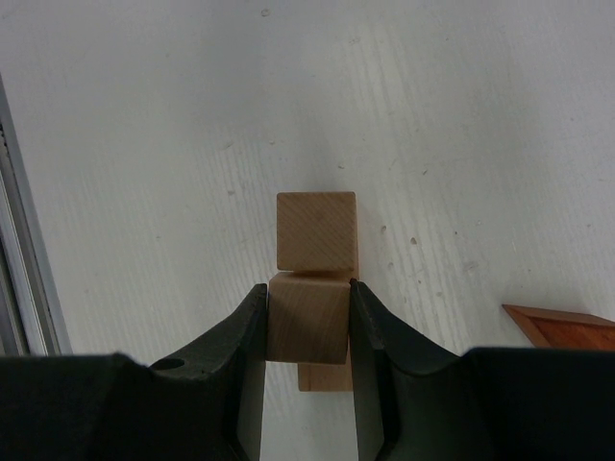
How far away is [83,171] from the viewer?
19.6cm

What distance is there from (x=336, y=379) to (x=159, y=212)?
12.0cm

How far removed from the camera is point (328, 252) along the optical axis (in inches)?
5.88

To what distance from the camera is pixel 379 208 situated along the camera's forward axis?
182 millimetres

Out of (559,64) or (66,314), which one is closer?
(559,64)

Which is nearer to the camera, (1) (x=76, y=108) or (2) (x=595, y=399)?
(2) (x=595, y=399)

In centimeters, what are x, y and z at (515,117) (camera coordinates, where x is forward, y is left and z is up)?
(17.7, -9.4, 5.6)

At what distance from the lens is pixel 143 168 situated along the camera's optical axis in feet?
0.63

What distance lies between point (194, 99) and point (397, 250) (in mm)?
126

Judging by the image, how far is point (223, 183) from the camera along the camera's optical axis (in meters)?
0.19

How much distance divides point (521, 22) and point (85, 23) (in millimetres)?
220

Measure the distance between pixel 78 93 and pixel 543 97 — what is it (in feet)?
0.76

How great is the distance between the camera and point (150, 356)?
0.631ft

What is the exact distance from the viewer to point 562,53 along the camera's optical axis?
0.575 ft

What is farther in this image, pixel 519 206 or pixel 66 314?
pixel 66 314

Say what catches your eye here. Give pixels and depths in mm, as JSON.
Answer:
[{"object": "tabletop", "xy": [144, 144], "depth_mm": 193}, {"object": "brown block", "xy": [562, 327], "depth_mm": 149}, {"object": "tan block", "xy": [307, 327], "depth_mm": 140}]

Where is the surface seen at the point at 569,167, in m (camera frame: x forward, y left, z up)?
(0.174, -0.118, 0.032)

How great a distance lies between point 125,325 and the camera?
0.636 feet
